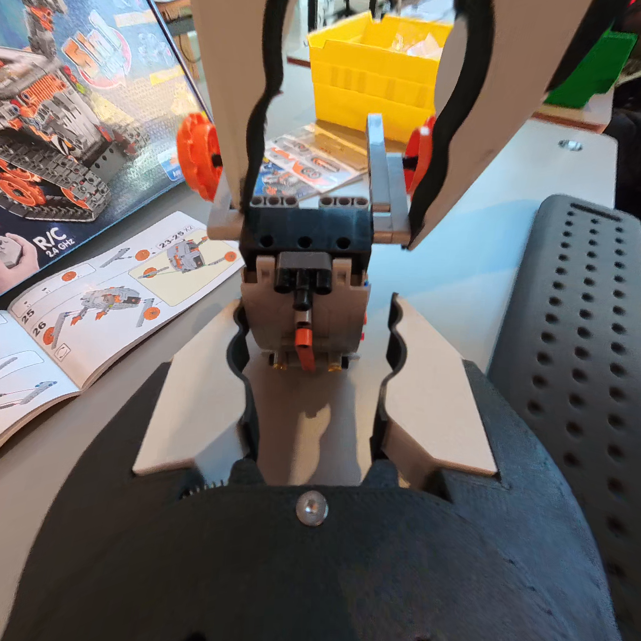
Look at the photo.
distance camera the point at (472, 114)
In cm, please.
7.9 cm
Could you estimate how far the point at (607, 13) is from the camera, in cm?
6.3 cm
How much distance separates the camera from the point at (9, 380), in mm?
188 mm
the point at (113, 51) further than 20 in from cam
no
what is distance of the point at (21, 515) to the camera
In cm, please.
15.8 cm
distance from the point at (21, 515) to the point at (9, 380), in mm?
88 mm
